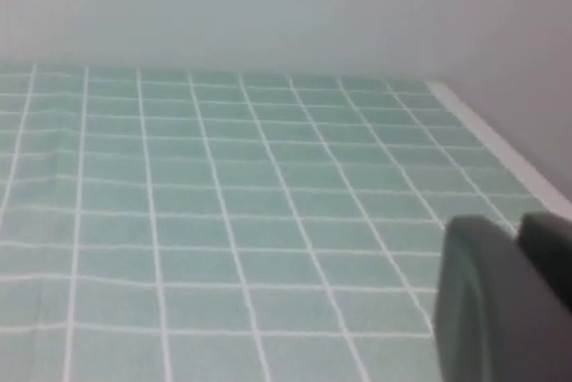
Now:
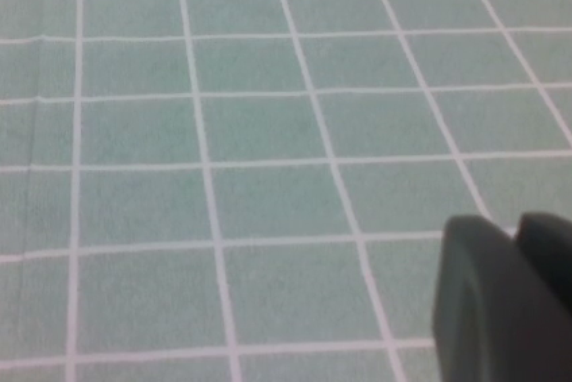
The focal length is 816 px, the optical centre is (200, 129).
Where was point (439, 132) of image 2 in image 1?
out of view
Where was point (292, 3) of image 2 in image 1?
[267, 352]
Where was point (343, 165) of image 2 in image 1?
out of view
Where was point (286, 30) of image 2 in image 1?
out of view
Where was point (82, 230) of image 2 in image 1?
out of view
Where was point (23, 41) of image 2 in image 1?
out of view
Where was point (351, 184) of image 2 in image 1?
out of view
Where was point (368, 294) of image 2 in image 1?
out of view
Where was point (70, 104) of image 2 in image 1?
out of view
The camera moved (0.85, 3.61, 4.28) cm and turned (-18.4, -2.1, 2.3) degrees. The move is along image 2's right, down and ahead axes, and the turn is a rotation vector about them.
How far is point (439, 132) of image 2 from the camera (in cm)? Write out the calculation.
Match in image 1: out of view, so can't triangulate
Depth ≈ 34.0 cm
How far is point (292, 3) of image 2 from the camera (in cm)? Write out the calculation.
Match in image 1: (267, 352)
Lens distortion: small
Corrected for the turn = (267, 352) rotated by (18.4, 2.1, -2.3) degrees = (298, 82)
Shift in y = 82 - 3 = 79 px
Pixels from centre = 82 - 129 = -47 px
Depth = (focal length * move down - pixels from centre * move ahead) / shift = (816 * 3.61 - (-47) * 4.28) / 79 = (2945.76 - (-201.16)) / 79 = 3146.92 / 79 = 39.8 cm
